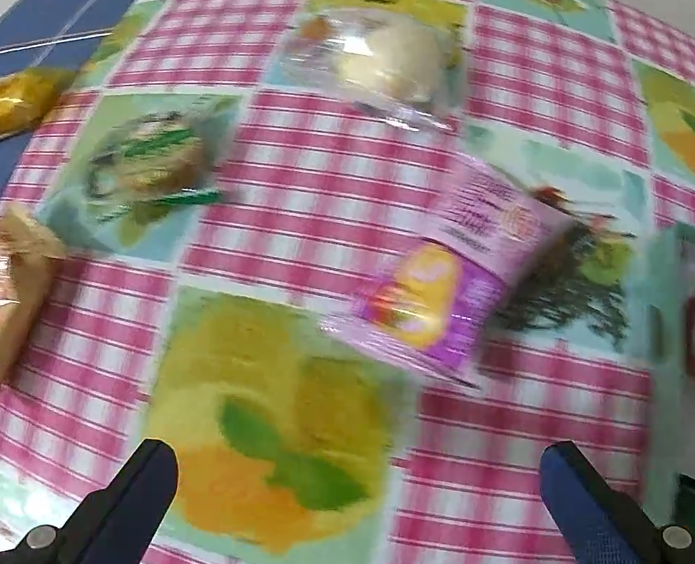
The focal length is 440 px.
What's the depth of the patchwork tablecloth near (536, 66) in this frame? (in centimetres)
24.8

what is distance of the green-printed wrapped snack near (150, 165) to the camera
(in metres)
0.206

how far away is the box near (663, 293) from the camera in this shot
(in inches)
6.8

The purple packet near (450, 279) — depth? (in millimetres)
158

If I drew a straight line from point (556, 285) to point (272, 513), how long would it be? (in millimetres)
167

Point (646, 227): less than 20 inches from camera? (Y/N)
Y

